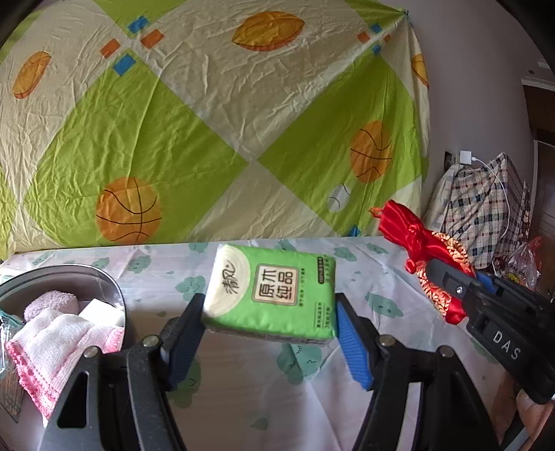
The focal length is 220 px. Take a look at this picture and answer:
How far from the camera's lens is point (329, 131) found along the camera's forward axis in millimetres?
442

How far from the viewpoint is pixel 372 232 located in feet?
1.85

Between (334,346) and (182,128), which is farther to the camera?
(182,128)

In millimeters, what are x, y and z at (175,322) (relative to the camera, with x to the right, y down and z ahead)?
(-44, 41, 81)

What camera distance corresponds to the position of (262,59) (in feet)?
1.10

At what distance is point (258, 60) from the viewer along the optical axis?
1.096ft

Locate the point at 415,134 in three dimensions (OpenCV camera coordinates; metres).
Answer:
(0.374, -0.251, 0.475)

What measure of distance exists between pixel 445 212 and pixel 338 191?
0.41m

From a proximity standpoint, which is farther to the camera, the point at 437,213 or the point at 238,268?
the point at 437,213

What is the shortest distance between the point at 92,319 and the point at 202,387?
5.20 inches

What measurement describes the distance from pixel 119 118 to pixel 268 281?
398mm

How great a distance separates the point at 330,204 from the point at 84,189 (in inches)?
21.01

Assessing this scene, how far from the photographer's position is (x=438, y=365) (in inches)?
2.10

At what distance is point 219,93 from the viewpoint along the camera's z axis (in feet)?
1.10

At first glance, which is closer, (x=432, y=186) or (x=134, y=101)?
(x=134, y=101)

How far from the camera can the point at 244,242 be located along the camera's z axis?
0.45 meters

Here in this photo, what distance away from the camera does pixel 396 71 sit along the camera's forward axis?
0.43m

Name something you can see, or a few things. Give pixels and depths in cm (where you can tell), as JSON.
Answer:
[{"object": "fluffy pink cloth", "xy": [51, 303]}, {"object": "charger cable", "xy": [491, 171]}, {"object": "green tissue pack", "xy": [271, 288], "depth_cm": 10.6}, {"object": "dark round bin", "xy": [111, 282], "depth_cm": 17.3}, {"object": "white block", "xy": [102, 312], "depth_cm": 16.1}, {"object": "pink towel", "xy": [59, 346]}]
